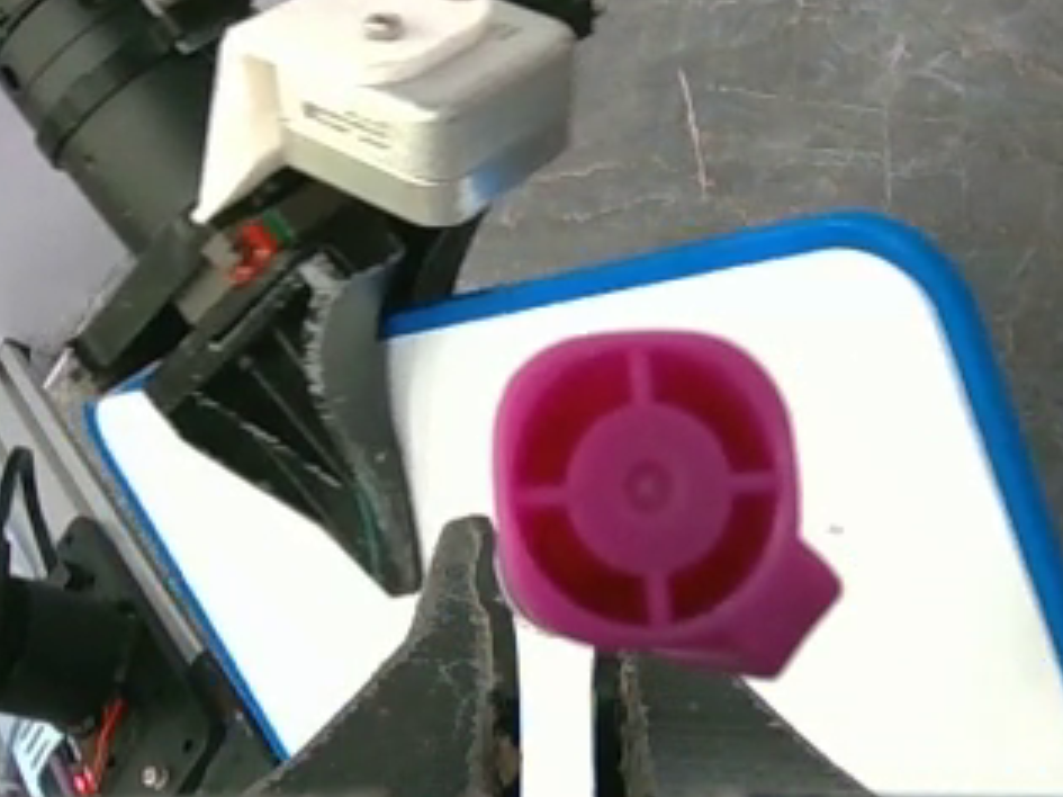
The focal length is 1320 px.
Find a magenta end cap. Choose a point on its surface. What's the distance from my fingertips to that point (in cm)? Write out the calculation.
Where the fingertips would meet: pixel (561, 552), depth ≈ 14.9 cm
Magenta end cap: pixel (642, 440), depth ≈ 8.4 cm
Ahead = object depth - fingertip depth = 8.4 - 14.9 = -6.5 cm
Right of the fingertips ≈ 0.6 cm
Down from the fingertips ≈ -1.5 cm
Distance = √(ahead² + right² + down²) = √((-6.5)² + 0.6² + (-1.5)²) = 6.7 cm
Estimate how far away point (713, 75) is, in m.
0.538
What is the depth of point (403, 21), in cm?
22.7
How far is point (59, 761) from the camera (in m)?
0.656
